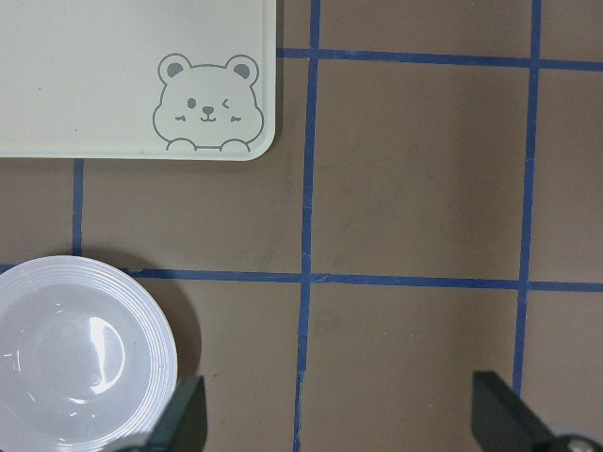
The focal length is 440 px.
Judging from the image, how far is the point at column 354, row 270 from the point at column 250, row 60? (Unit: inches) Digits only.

9.8

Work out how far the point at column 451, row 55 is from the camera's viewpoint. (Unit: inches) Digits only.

18.3

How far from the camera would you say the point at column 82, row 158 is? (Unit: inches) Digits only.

18.2

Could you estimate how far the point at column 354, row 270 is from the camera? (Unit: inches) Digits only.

18.8

